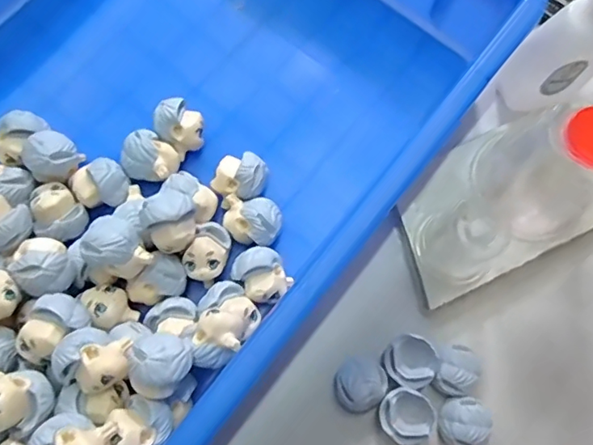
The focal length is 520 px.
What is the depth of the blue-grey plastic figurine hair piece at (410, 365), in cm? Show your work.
Edges: (390, 343), (432, 380)
True span ≈ 2.7 cm
Apparent span = √((432 - 390)² + (380 - 343)²) = 56 px
Depth = focal length × true span / apparent span = 520 × 2.7 / 56 = 25.1 cm
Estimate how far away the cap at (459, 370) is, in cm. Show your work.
Edges: (456, 344), (456, 396)
True span ≈ 2.5 cm
Apparent span = 396 - 344 = 52 px
Depth = focal length × true span / apparent span = 520 × 2.5 / 52 = 25.0 cm
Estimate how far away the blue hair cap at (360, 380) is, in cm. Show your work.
Edges: (360, 355), (360, 413)
True span ≈ 2.7 cm
Apparent span = 413 - 355 = 58 px
Depth = focal length × true span / apparent span = 520 × 2.7 / 58 = 24.2 cm
